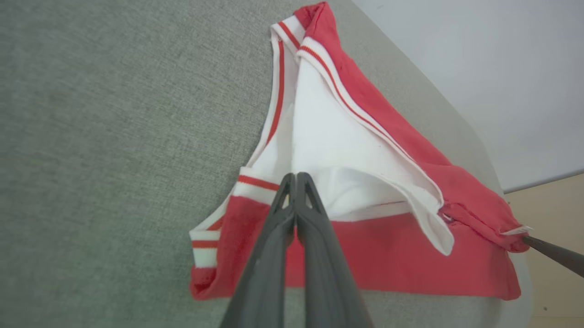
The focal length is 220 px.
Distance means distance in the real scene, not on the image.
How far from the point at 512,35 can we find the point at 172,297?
860mm

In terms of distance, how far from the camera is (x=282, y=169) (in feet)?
0.45

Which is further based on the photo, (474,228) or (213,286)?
(474,228)

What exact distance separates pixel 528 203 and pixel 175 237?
1.59 m

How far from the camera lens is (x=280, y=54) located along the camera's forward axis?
16.4 centimetres

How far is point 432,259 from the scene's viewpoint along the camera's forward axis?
8.38 inches

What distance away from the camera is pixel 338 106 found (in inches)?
6.95

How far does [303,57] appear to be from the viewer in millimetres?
160

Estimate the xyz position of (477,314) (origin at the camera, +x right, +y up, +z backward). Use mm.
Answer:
(228, -185, -251)

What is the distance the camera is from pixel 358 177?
155 millimetres

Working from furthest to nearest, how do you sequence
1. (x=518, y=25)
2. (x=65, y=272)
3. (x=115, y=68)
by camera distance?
(x=518, y=25) > (x=115, y=68) > (x=65, y=272)

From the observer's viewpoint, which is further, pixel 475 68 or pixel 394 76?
pixel 475 68

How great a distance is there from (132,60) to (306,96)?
0.10m

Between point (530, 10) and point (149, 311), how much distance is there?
2.824 ft

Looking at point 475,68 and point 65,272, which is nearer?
point 65,272

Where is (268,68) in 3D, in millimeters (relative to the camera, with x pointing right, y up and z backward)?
(-16, 66, -157)

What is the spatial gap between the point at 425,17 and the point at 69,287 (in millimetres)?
739

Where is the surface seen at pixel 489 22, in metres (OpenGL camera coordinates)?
(0.487, 0.351, -0.529)

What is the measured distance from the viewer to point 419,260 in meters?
0.20

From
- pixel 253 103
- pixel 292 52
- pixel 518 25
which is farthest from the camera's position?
pixel 518 25

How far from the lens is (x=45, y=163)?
0.269ft

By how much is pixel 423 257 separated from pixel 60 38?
29.2 centimetres

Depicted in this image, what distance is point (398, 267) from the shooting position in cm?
18.8
